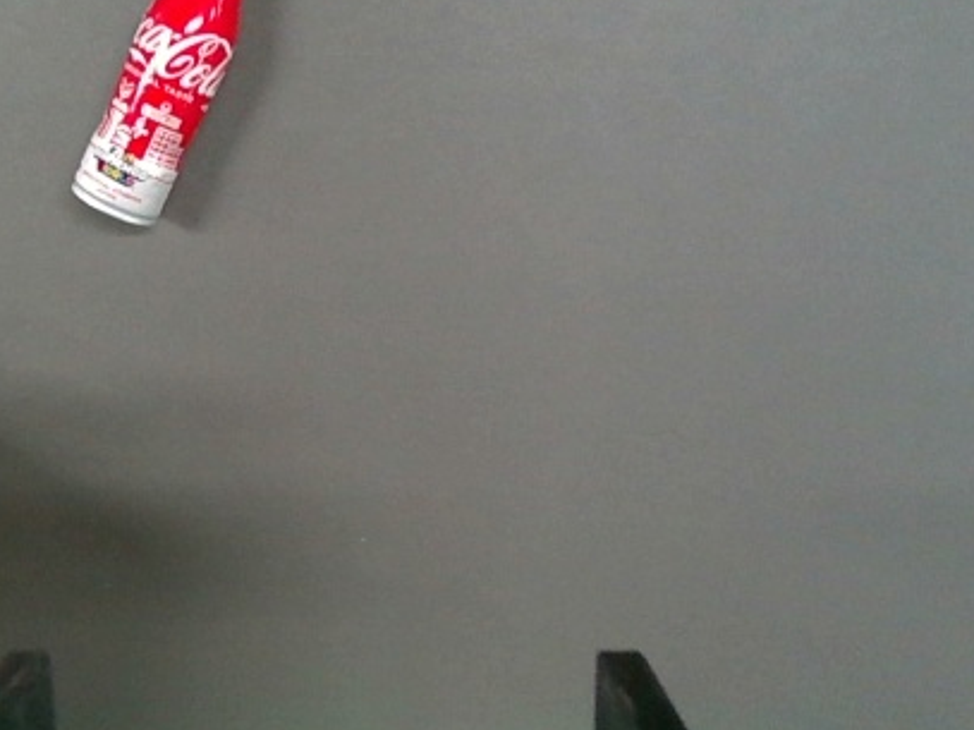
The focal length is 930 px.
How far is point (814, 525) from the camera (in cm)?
59.5
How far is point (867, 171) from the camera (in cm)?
53.9
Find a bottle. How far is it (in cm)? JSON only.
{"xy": [187, 29], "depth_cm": 49.4}
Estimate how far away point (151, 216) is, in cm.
54.0
